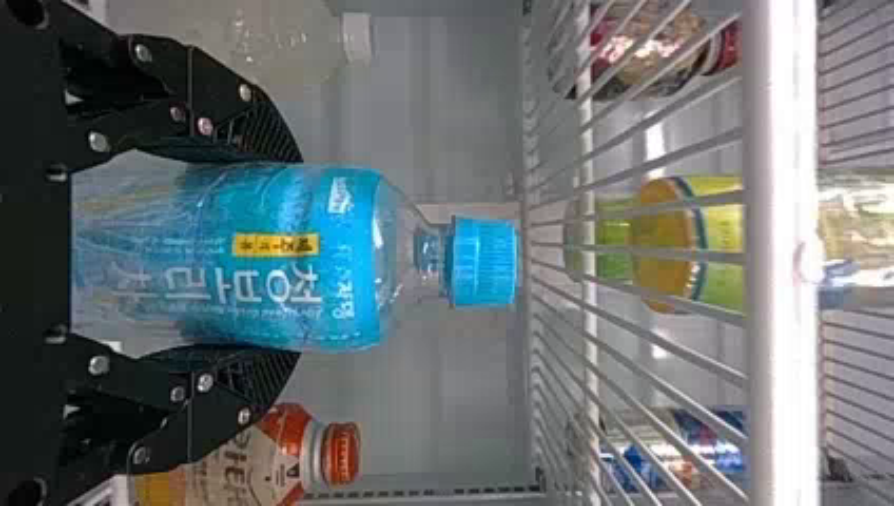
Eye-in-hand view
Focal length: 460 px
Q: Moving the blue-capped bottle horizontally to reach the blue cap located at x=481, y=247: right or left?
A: Right.
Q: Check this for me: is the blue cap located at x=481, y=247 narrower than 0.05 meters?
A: Yep.
